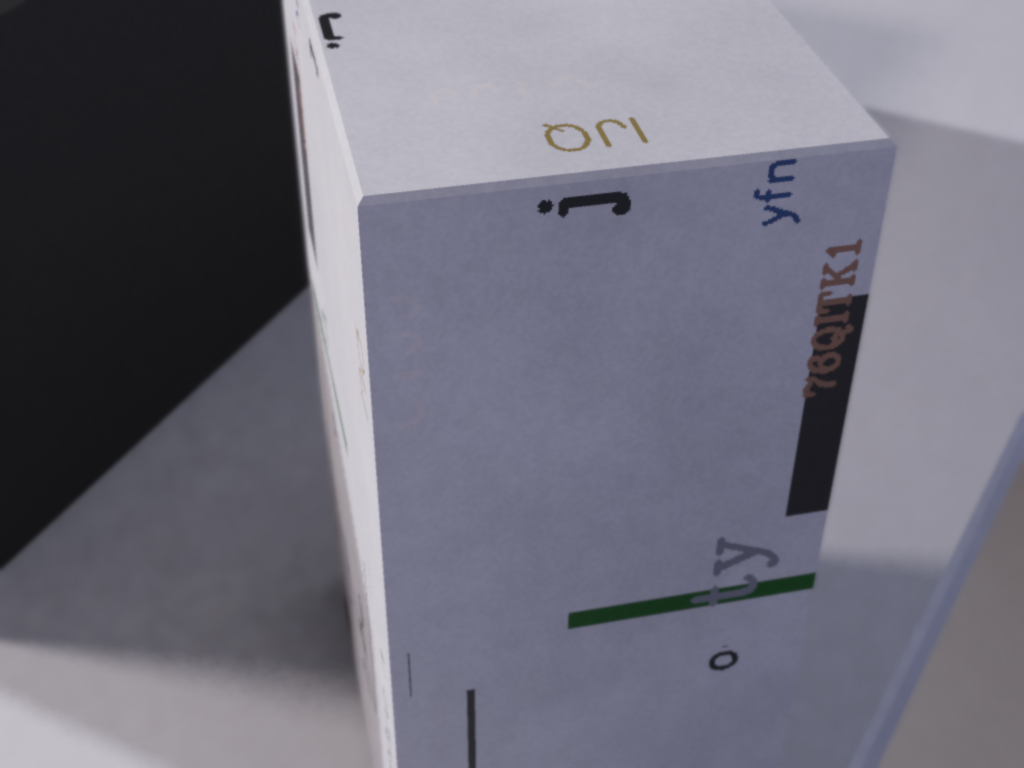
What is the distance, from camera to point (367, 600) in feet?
0.782

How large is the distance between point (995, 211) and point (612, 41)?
0.302 meters

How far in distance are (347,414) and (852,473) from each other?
176 mm

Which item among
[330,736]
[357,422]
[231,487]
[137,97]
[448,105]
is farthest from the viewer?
[231,487]

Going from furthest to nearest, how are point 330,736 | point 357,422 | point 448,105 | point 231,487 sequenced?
1. point 231,487
2. point 330,736
3. point 357,422
4. point 448,105

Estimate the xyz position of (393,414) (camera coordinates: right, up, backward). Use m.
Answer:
(-0.014, -0.004, -0.179)

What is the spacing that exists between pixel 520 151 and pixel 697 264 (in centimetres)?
2.6

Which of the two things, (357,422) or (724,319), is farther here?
(357,422)

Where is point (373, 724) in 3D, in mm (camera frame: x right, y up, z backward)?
(-26, -63, -272)

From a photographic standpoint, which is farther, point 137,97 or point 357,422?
point 137,97

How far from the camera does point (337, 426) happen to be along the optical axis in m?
0.257

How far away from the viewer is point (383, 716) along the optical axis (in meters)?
0.237

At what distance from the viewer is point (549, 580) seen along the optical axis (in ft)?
0.667

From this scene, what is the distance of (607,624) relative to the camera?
0.212 metres

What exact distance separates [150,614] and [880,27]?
377 millimetres

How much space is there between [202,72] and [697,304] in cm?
20.5

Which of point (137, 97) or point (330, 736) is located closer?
point (330, 736)

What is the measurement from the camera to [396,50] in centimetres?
18.8

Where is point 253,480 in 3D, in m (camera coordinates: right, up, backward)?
(-0.063, -0.024, -0.359)

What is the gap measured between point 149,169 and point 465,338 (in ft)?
0.621

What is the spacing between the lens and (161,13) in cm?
32.8

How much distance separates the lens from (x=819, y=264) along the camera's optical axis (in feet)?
0.588

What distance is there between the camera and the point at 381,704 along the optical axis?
238 millimetres
